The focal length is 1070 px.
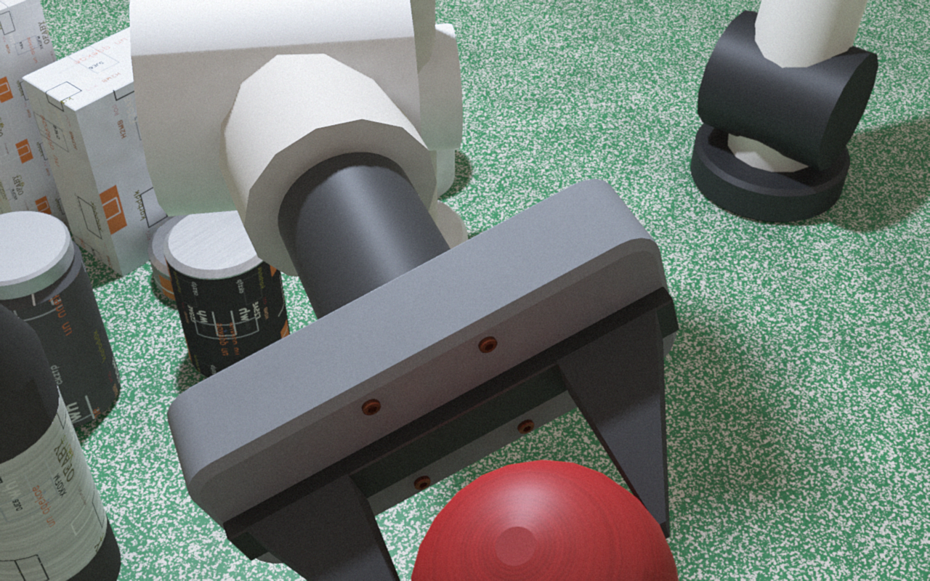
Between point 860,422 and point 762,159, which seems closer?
point 860,422

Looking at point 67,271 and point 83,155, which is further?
point 83,155

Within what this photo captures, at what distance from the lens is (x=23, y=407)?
0.521 metres

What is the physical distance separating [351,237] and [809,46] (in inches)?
24.27

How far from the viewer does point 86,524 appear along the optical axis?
0.600 metres

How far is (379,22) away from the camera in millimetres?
362

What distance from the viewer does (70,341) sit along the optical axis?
0.685 metres

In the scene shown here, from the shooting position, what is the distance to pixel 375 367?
27.3cm

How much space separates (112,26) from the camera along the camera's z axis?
1.134 metres

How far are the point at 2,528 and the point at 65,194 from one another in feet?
1.146

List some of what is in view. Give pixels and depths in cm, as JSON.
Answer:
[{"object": "can", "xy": [223, 291], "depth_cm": 70.1}]

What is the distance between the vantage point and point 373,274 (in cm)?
30.1

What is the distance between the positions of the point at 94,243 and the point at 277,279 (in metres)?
0.206

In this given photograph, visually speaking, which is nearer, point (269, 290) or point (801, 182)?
point (269, 290)

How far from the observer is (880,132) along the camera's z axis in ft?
3.279

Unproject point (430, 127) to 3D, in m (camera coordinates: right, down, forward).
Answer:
(-0.023, -0.110, 0.722)

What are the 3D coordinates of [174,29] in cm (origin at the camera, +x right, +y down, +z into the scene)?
(-9.7, -8.7, 35.6)

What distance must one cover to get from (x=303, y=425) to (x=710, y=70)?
0.677m
